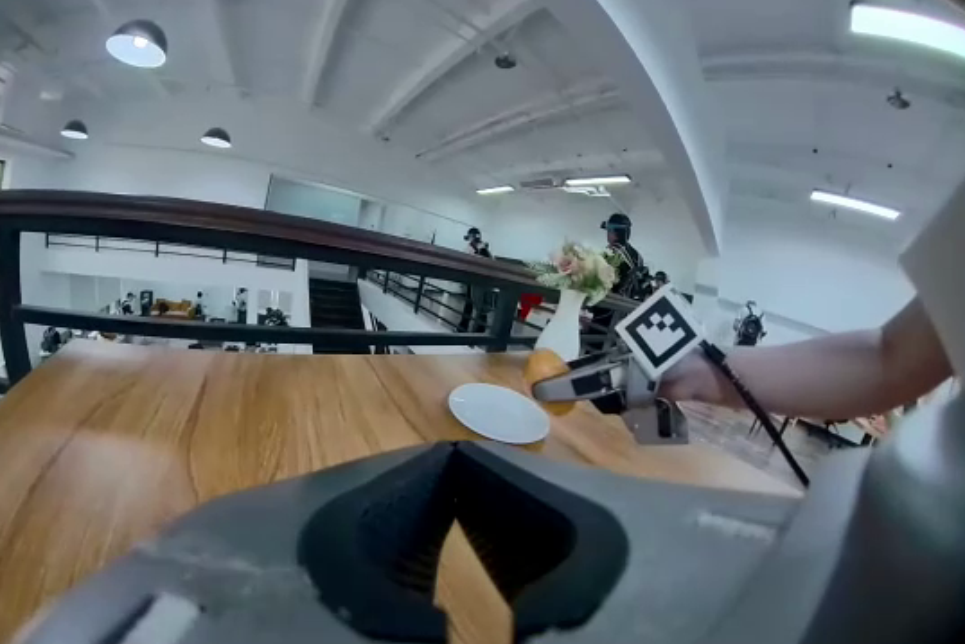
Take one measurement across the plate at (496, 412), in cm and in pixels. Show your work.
True size ~ 15.5 cm
Edge pixels: (449, 397), (548, 430)
Apparent size = sqrt((548 - 449)**2 + (430 - 397)**2) = 104 px
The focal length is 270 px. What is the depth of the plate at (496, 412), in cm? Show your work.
Distance from the camera = focal length * true size / apparent size = 270 * 15.5 / 104 = 40.2 cm
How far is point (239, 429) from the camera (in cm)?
23.6
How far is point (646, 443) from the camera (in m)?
0.24
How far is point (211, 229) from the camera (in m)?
0.38
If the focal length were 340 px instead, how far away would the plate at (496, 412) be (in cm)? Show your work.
Distance from the camera = focal length * true size / apparent size = 340 * 15.5 / 104 = 50.7 cm
